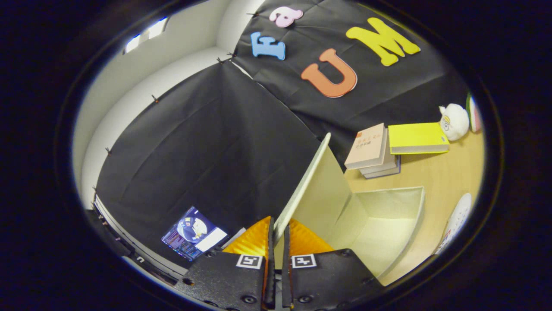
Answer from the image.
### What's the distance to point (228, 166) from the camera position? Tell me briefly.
Its depth is about 34.9 inches.

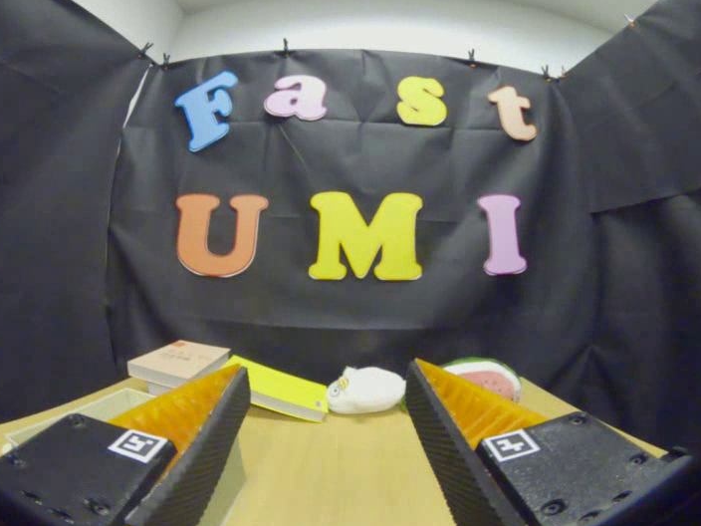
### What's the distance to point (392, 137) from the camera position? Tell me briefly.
Its depth is about 40.9 inches.

